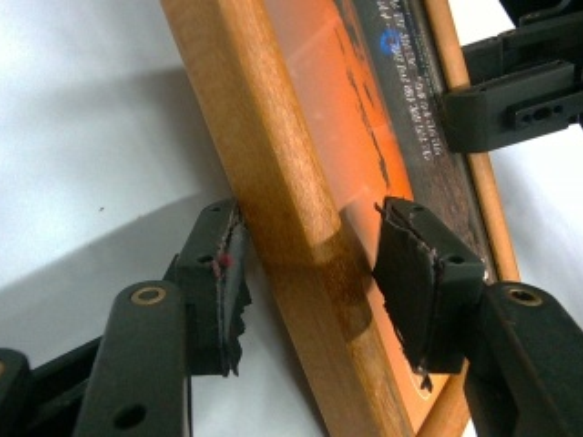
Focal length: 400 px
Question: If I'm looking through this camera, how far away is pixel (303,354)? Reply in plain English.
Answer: Measured from the camera, pixel (303,354) is 9.4cm away.

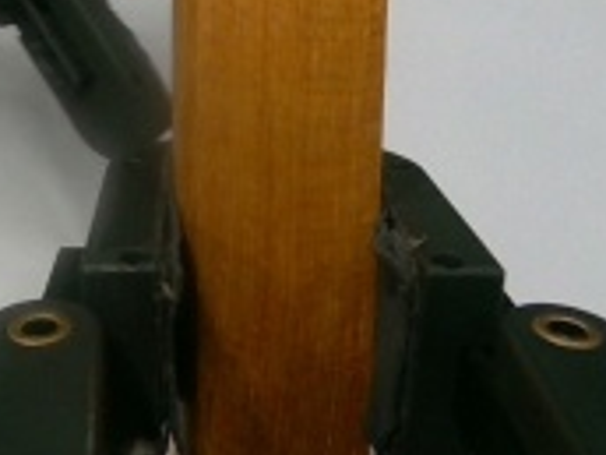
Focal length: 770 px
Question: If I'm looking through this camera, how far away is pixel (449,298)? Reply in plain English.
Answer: Measured from the camera, pixel (449,298) is 7.8cm away.

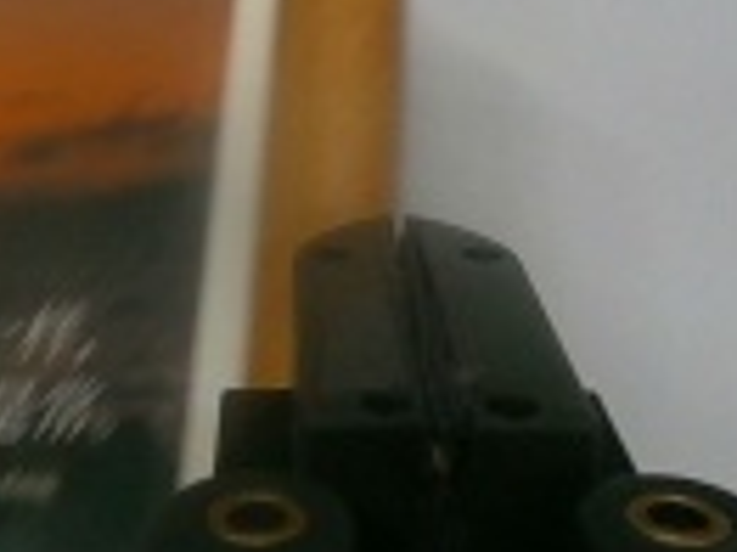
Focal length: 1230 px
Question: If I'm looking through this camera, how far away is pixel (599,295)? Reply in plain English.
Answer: Measured from the camera, pixel (599,295) is 20.1cm away.

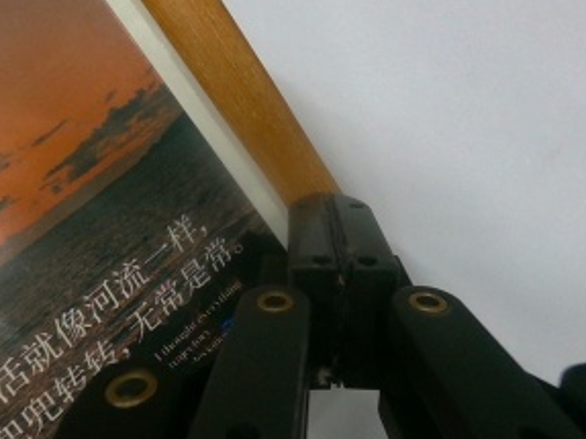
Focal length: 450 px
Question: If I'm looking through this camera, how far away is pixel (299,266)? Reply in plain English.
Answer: Measured from the camera, pixel (299,266) is 7.8cm away.

